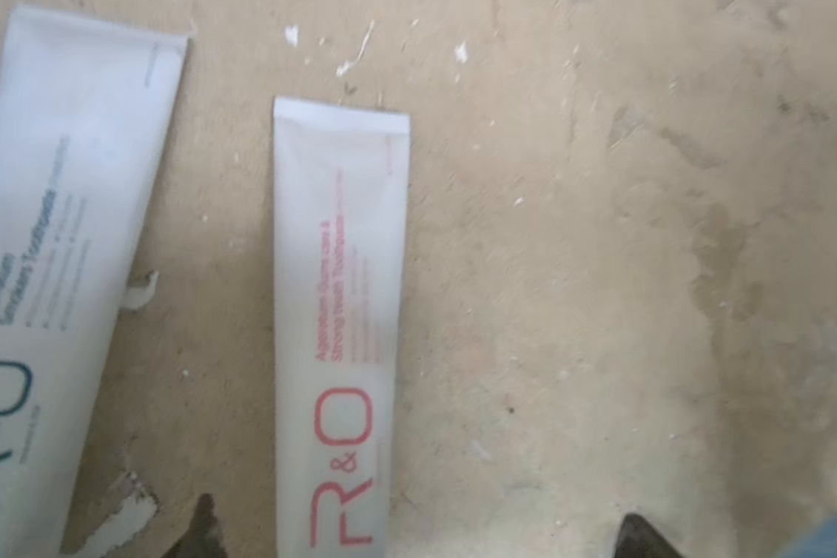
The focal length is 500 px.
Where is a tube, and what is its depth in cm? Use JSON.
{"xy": [340, 152], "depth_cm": 17.4}
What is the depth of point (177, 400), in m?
0.144
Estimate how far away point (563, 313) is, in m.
0.196
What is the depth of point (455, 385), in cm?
17.3
